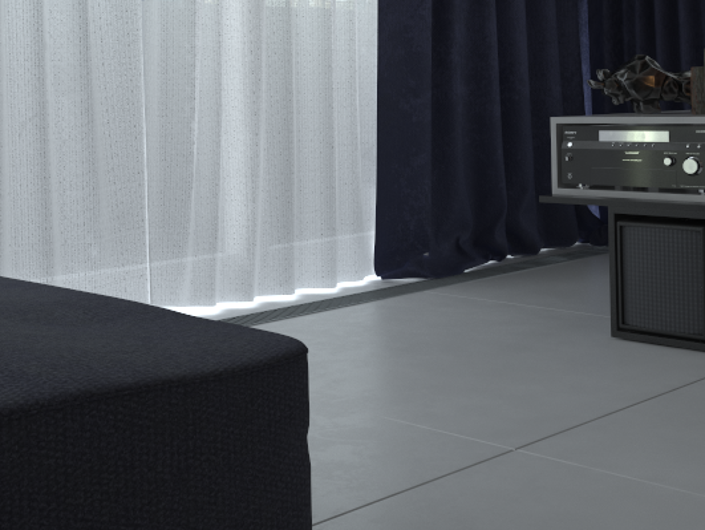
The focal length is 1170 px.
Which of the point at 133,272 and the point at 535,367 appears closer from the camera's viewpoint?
the point at 535,367

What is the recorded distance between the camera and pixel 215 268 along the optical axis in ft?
10.2

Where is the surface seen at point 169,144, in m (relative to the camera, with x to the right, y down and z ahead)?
(-0.47, -0.31, 2.99)

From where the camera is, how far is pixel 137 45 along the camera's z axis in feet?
9.43

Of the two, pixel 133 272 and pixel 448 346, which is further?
pixel 133 272

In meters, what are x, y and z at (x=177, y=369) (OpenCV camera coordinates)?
(-0.18, 0.11, 1.22)

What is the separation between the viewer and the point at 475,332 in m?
2.87

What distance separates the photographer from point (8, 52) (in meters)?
2.64

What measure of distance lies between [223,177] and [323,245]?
403 millimetres

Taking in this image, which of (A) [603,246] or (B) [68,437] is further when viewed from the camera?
(A) [603,246]

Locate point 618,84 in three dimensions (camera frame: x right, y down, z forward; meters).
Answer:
(0.66, -0.45, 2.99)

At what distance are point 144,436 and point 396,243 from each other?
2.56 meters

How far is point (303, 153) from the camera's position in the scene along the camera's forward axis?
3.39 metres

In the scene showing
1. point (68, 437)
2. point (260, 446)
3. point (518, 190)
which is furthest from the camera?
point (518, 190)

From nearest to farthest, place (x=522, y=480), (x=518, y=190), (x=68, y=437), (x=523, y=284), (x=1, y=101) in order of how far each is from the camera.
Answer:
(x=68, y=437)
(x=522, y=480)
(x=1, y=101)
(x=523, y=284)
(x=518, y=190)

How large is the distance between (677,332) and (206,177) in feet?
3.99

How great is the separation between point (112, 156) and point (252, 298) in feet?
1.96

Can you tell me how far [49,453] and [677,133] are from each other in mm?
1951

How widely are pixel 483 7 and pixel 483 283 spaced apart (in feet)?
3.06

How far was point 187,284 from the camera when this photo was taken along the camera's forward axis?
3.08 metres

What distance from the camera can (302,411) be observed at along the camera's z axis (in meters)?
1.35

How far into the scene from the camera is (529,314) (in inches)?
122

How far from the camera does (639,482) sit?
5.94ft
